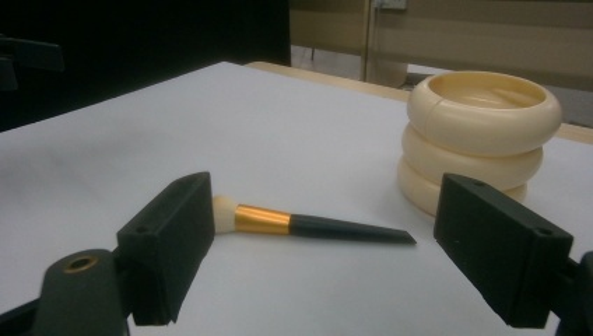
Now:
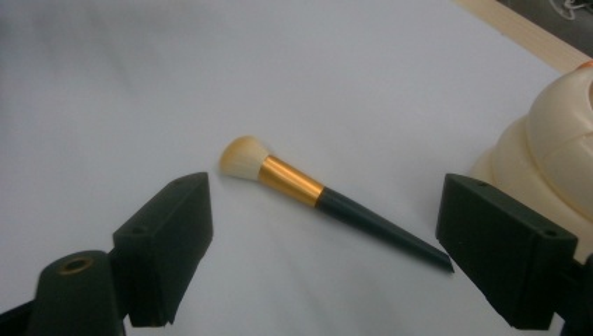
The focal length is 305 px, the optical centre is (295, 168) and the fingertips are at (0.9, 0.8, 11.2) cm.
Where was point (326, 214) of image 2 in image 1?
[299, 236]
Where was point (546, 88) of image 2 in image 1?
[408, 97]
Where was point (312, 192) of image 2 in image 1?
[282, 220]
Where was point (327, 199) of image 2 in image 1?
[297, 221]
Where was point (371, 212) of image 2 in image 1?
[335, 220]
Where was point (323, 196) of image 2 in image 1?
[293, 221]
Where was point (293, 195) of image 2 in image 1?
[267, 230]
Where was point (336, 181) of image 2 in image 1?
[299, 213]
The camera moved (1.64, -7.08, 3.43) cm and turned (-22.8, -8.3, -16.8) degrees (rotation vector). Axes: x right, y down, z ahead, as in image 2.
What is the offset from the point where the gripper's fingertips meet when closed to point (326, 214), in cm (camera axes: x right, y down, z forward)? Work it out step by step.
In image 1: (299, 236)
Lens distortion: small
Without the rotation = (299, 236) rotated by (22.8, 8.3, 16.8) degrees = (341, 119)
Parallax in y = 119 - 214 = -95 px
Pixels from centre = 119 - 168 = -49 px
Depth = (focal length · move down - pixels from centre · move ahead) / parallax = (305 · (-7.08) - (-49) · 3.43) / (-95) = (-2159.4 - (-168.07)) / (-95) = -1991.33 / (-95) = 21.0 cm
Right of the camera = (x - centre x) · depth / focal length = (326 - 295) · 21.0 / 305 = 2.1 cm
Down from the camera = (y - centre y) · depth / focal length = (214 - 168) · 21.0 / 305 = 3.2 cm
Offset = (right, down, depth) - fingertips = (2.1, 3.2, 21.0) - (0.9, 0.8, 11.2) = (1.2, 2.4, 9.8) cm
If I closed now, would that point be between the fingertips? no
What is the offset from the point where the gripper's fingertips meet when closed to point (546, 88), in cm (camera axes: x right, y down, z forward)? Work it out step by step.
In image 1: (408, 97)
Lens distortion: small
Without the rotation = (408, 97) rotated by (22.8, 8.3, 16.8) degrees = (529, -6)
Parallax in y = -6 - 88 = -94 px
Pixels from centre = -6 - 168 = -174 px
Depth = (focal length · move down - pixels from centre · move ahead) / parallax = (305 · (-7.08) - (-174) · 3.43) / (-94) = (-2159.4 - (-596.82)) / (-94) = -1562.58 / (-94) = 16.6 cm
Right of the camera = (x - centre x) · depth / focal length = (546 - 295) · 16.6 / 305 = 13.7 cm
Down from the camera = (y - centre y) · depth / focal length = (88 - 168) · 16.6 / 305 = -4.4 cm
Offset = (right, down, depth) - fingertips = (13.7, -4.4, 16.6) - (0.9, 0.8, 11.2) = (12.8, -5.2, 5.4) cm
If I closed now, would that point be between the fingertips? no
